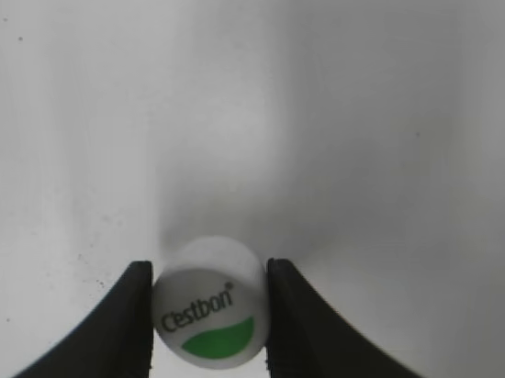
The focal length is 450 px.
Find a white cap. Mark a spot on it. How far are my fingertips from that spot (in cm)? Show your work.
Where the fingertips would meet: pixel (211, 297), depth ≈ 12.1 cm
White cap: pixel (210, 300), depth ≈ 10.3 cm
Ahead = object depth − fingertip depth = 10.3 − 12.1 = -1.8 cm
Right of the fingertips ≈ 0.0 cm
Down from the fingertips ≈ -0.3 cm
Total distance = √(ahead² + right² + down²) = √((-1.8)² + 0.0² + (-0.3)²) = 1.8 cm
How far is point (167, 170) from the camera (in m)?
0.134
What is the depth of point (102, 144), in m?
0.137
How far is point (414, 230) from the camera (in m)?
0.124
